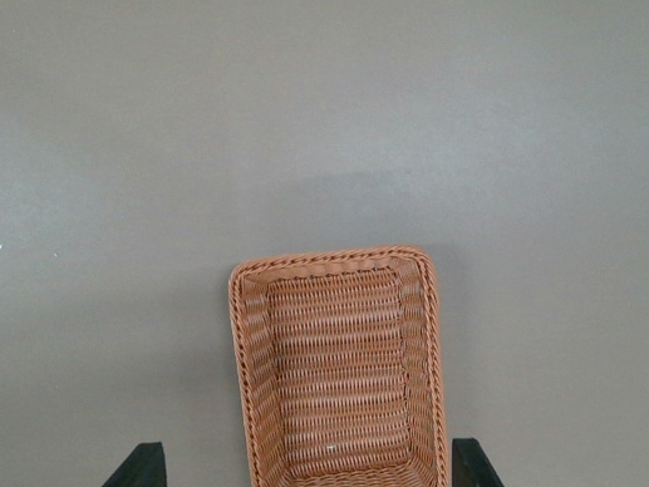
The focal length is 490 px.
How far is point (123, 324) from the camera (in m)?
0.635
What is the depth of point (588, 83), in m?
0.594
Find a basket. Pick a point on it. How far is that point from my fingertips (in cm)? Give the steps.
Where the fingertips would meet: pixel (309, 448), depth ≈ 16.4 cm
Basket: pixel (337, 339), depth ≈ 63.6 cm
Ahead = object depth − fingertip depth = 63.6 − 16.4 = 47.2 cm
Right of the fingertips ≈ 0.4 cm
Down from the fingertips ≈ 2.9 cm
Straight-line distance = √(ahead² + right² + down²) = √(47.2² + 0.4² + 2.9²) = 47.3 cm
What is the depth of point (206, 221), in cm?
61.8
